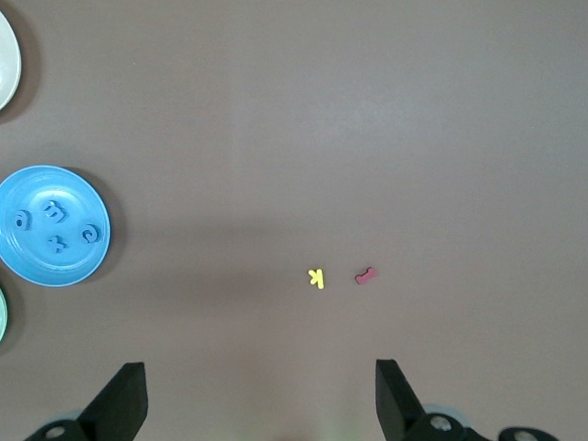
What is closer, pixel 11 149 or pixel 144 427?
pixel 11 149

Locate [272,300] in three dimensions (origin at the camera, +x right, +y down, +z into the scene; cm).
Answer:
(-3.6, 13.5, 66.0)

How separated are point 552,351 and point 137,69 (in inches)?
32.77

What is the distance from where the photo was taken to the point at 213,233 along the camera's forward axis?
64.3cm

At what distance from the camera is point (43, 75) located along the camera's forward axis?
60.5 cm

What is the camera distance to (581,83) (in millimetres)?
604

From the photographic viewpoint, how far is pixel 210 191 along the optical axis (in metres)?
0.632

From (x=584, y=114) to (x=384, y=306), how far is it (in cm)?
43.2

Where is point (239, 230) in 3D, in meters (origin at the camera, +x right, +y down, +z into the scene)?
(-0.090, 0.017, 0.642)

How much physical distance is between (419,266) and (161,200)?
0.438 meters

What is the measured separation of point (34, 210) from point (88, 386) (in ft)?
1.069

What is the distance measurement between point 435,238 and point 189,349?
1.510 feet

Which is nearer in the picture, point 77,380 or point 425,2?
point 425,2

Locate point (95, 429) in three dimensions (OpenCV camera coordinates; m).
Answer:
(-0.058, 0.061, 0.111)

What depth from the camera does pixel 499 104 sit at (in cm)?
60.9

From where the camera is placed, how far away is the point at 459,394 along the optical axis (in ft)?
2.249

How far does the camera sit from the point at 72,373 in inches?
26.95

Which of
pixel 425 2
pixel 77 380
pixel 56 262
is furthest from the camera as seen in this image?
pixel 77 380

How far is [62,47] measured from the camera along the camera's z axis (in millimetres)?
599

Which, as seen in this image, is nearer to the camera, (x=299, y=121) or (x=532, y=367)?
(x=299, y=121)

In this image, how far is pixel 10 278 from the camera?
65.6 cm

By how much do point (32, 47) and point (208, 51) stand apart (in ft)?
0.903

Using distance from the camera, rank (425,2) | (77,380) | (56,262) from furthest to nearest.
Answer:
1. (77,380)
2. (56,262)
3. (425,2)
